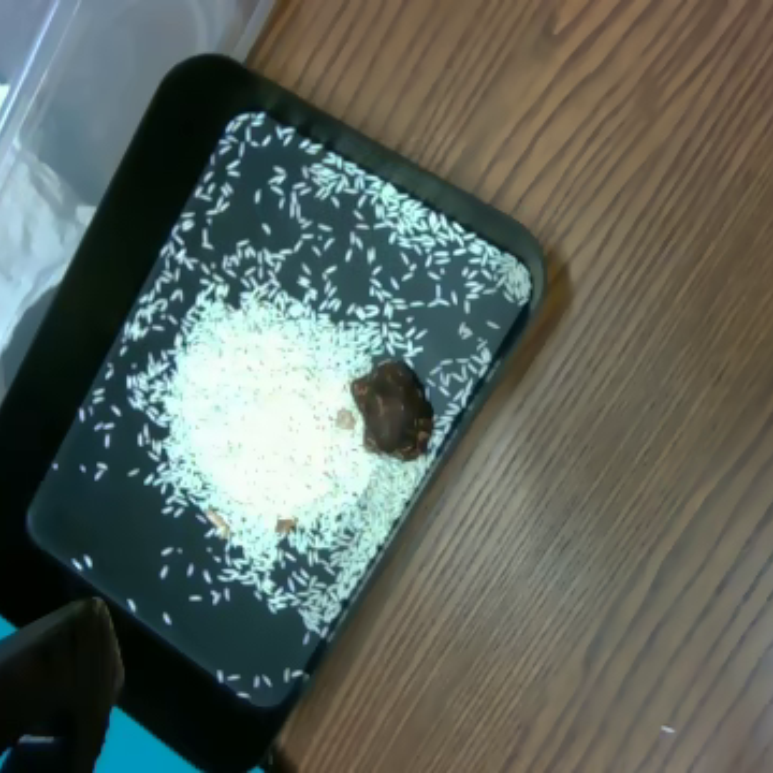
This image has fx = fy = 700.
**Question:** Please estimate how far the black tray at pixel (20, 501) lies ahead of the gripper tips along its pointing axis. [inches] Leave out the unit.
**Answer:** 8.7

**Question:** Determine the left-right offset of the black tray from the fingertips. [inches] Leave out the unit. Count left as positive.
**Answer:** +8.6

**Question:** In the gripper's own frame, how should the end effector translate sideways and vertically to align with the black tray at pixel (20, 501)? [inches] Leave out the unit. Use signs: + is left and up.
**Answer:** [+8.6, -5.1]

